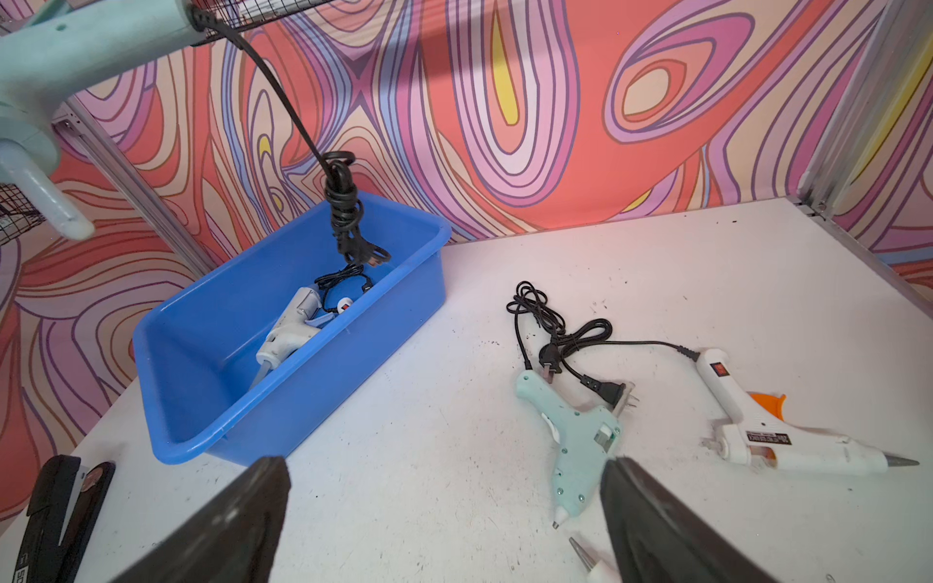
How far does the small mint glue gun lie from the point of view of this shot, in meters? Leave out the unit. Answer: 0.33
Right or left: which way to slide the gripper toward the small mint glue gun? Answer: right
